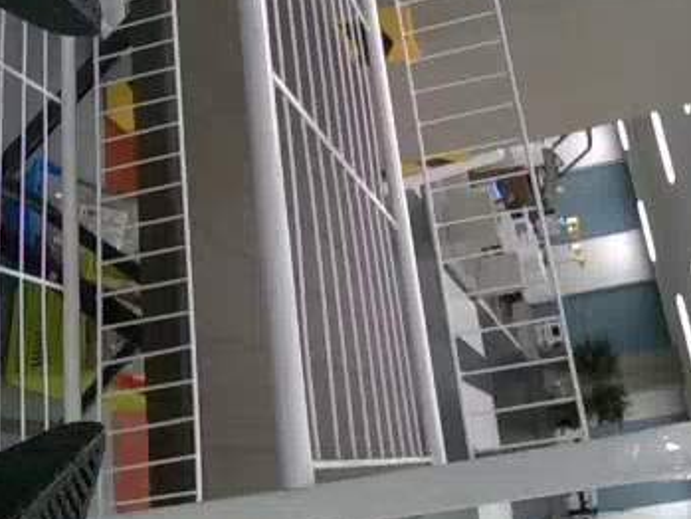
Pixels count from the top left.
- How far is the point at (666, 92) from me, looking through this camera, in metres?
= 2.172
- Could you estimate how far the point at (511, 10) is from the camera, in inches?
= 67.3
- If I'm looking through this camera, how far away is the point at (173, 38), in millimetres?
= 641
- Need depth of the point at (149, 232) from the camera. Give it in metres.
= 0.638
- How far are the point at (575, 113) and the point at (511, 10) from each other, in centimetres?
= 62.4
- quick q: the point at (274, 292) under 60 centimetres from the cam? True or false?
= True
